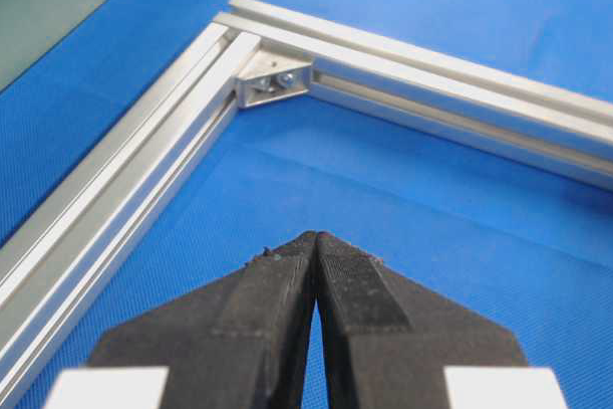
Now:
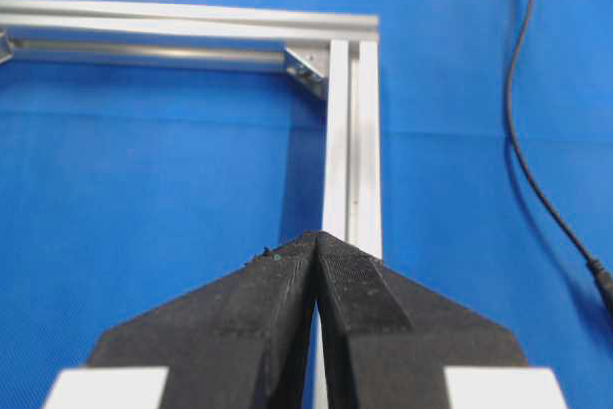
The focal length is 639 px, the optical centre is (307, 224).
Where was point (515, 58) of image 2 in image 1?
out of view
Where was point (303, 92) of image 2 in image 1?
out of view
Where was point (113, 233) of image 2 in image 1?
hidden
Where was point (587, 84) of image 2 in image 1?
out of view
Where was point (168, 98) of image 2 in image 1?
[486, 193]
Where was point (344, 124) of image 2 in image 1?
out of view
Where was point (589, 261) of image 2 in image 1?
out of view
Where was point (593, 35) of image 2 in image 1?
out of view
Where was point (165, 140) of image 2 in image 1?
[479, 251]
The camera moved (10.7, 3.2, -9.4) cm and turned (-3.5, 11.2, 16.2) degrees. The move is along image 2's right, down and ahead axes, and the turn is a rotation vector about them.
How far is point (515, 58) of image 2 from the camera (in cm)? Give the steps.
In image 1: out of view, so can't triangulate
Depth ~ 44.9 cm
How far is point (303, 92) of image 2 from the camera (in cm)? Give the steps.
In image 1: out of view, so can't triangulate
Depth ~ 42.3 cm
